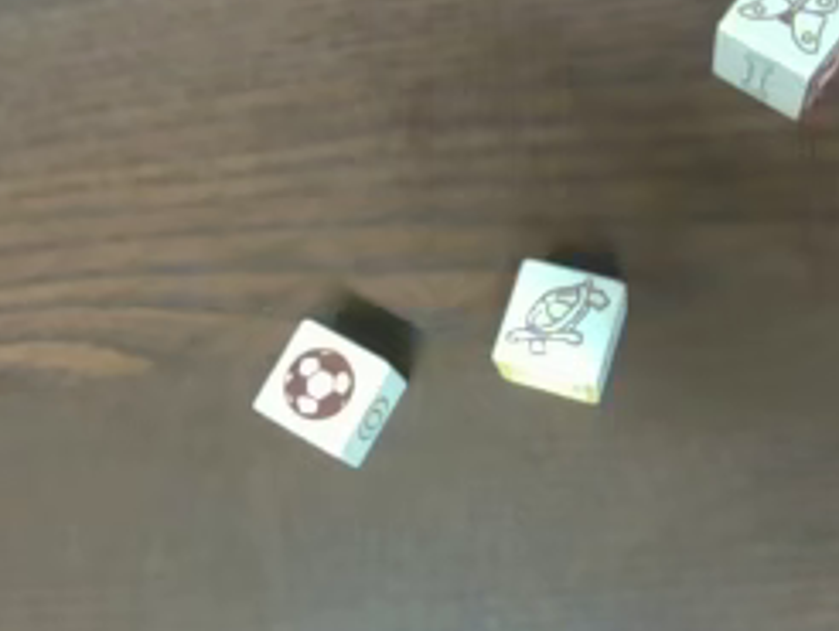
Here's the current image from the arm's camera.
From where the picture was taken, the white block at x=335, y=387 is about 31.6 cm away.
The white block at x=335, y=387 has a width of 3.4 cm.
